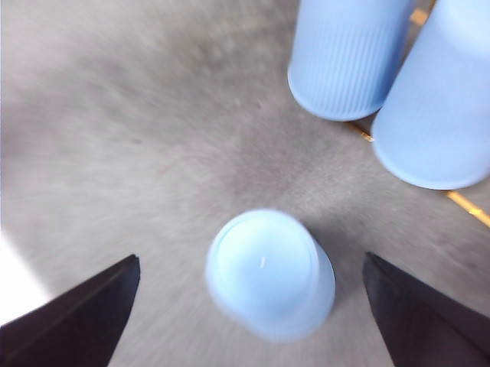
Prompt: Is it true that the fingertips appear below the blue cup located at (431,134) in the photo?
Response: Yes.

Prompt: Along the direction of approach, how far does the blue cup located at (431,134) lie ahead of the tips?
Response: 86mm more.

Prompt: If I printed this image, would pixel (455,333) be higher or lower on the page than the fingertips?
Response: In the image, pixel (455,333) appears lower than the fingertips.

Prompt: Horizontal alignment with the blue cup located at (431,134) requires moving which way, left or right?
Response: Should be right.

